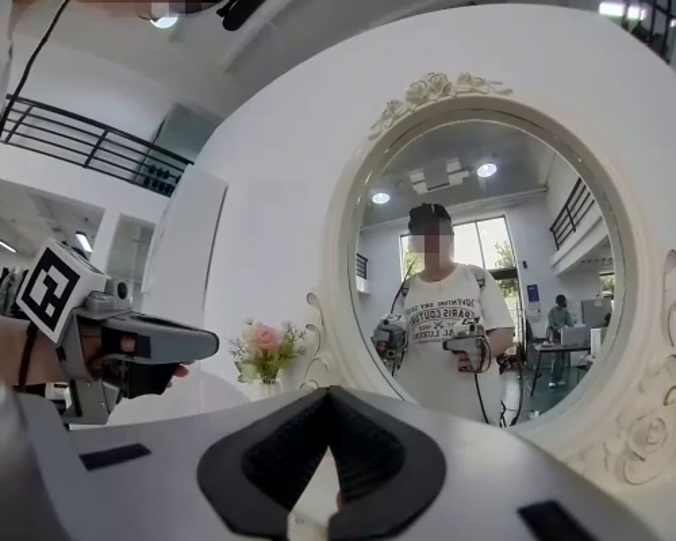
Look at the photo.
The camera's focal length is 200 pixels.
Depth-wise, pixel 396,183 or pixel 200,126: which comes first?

pixel 396,183

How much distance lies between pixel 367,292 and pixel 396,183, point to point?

roughly 22.8 cm

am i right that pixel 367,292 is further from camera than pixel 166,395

no

